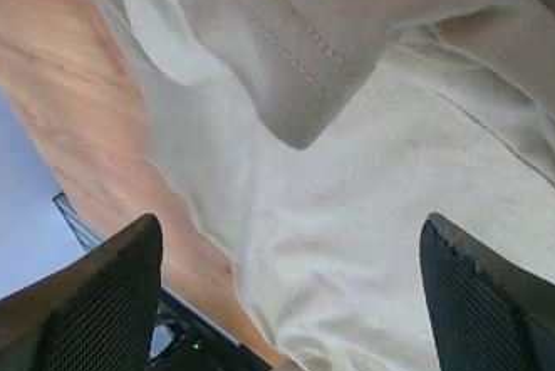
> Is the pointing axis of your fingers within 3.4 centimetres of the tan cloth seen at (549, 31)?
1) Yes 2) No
2)
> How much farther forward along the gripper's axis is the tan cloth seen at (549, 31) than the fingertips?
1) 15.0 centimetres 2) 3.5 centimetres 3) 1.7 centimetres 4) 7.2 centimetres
3)
